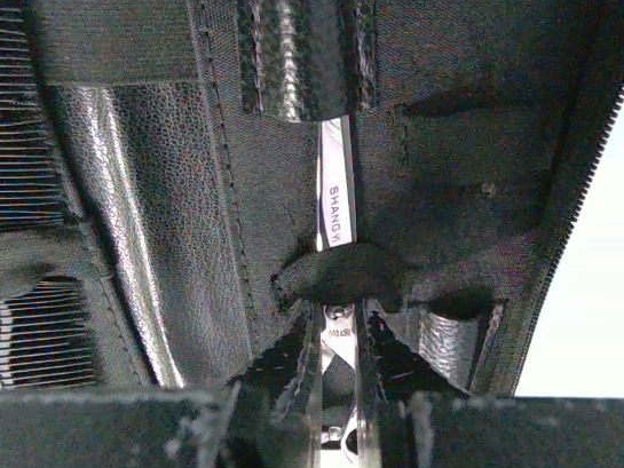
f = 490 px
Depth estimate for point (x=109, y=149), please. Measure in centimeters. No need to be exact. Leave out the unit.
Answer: 11
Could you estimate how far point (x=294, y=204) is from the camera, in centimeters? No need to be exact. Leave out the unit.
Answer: 12
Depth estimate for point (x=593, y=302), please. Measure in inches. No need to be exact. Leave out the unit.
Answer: 7
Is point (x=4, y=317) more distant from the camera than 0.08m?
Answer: yes
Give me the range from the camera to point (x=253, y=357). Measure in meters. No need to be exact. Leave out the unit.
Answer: 0.15
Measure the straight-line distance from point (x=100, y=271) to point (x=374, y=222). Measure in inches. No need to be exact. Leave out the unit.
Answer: 3
